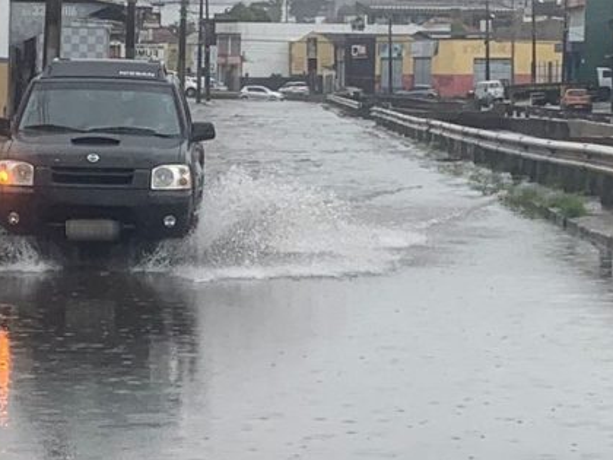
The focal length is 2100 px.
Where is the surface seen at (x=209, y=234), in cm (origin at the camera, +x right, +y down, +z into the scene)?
(-90, 4, 1956)

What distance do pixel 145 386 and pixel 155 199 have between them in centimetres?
678

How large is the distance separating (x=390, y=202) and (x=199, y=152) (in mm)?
10158

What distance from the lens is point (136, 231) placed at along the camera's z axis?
18.2 m

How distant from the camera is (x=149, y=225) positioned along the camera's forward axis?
18.2 metres

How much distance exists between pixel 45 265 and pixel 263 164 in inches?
1023

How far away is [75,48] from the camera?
75.3 m

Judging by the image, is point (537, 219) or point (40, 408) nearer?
point (40, 408)

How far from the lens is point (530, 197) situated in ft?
94.2

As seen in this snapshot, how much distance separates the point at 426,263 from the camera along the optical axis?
19.7 meters

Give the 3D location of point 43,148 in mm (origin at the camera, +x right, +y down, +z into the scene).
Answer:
(-2300, -714, 18314)

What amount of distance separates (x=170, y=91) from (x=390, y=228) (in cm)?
506

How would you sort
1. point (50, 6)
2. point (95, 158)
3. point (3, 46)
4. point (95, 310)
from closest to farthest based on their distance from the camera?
point (95, 310), point (95, 158), point (50, 6), point (3, 46)

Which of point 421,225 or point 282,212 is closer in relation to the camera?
point 282,212

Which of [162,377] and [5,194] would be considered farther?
[5,194]

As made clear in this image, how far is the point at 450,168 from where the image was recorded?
42209mm

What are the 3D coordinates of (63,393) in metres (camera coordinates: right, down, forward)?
(-1.30, 0.87, 11.18)

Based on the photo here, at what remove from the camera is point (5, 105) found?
65.8 metres

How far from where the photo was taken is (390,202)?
30.3 meters

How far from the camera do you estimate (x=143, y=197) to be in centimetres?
1815

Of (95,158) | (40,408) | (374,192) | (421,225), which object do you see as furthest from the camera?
(374,192)

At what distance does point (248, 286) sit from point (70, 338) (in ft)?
11.8

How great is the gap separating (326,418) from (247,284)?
275 inches
